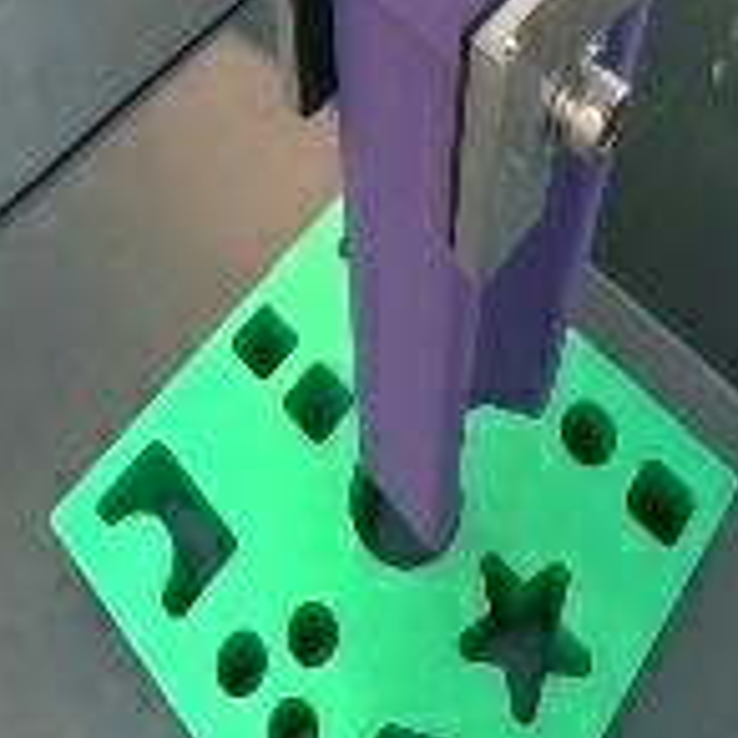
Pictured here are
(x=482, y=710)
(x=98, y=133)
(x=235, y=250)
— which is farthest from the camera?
(x=98, y=133)

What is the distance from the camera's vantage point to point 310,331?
0.404 m

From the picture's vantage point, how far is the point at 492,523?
1.191ft

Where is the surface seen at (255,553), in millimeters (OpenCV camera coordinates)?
(-51, 62, 359)

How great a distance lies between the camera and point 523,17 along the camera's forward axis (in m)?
0.107

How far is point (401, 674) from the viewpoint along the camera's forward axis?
0.337 metres

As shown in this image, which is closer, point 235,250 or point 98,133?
point 235,250

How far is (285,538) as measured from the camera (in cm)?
36.2

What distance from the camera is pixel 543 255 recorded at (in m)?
0.196

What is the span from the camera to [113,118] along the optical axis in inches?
20.87

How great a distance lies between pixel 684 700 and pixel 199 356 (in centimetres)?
26.6

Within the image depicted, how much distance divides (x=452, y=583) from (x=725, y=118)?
21.4 cm

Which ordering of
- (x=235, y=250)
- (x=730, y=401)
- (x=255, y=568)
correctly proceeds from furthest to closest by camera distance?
1. (x=235, y=250)
2. (x=730, y=401)
3. (x=255, y=568)

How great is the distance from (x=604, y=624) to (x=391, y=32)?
0.879 feet

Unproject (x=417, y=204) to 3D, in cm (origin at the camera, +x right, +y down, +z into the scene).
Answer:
(0.9, -2.4, 14.9)

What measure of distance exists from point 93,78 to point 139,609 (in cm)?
29.4

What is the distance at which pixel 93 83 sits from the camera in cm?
52.0

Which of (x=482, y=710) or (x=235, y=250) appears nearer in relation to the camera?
(x=482, y=710)

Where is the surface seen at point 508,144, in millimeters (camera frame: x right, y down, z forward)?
(21, -25, 115)

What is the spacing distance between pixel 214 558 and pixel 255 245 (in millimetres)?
155

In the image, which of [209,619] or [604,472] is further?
[604,472]

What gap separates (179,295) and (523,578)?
0.793 ft

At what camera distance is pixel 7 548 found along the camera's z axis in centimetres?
41.5
